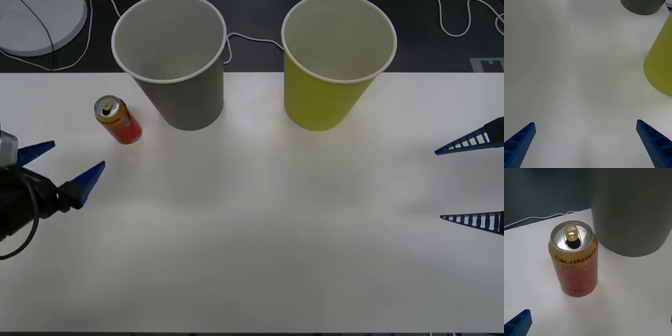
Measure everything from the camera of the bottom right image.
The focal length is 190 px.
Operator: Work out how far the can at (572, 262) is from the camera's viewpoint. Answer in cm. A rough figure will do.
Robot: Around 24 cm
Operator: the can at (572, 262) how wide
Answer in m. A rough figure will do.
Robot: Around 0.06 m
